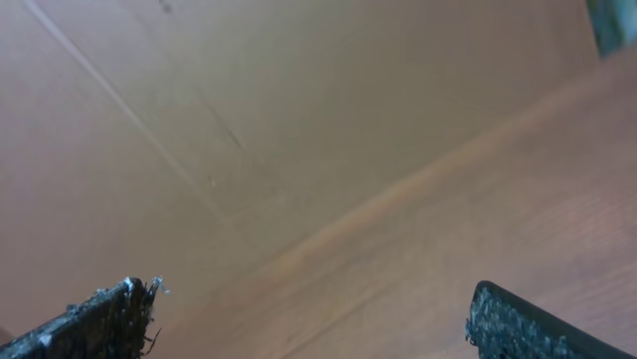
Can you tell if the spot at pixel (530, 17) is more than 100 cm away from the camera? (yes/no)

no

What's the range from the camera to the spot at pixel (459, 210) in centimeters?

50.1 cm

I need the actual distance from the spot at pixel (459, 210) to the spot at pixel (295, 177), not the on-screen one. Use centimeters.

32.7 cm

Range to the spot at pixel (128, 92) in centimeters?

61.1 cm

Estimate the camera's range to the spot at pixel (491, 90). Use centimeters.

61.8 cm

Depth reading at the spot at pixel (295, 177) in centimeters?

68.2 cm

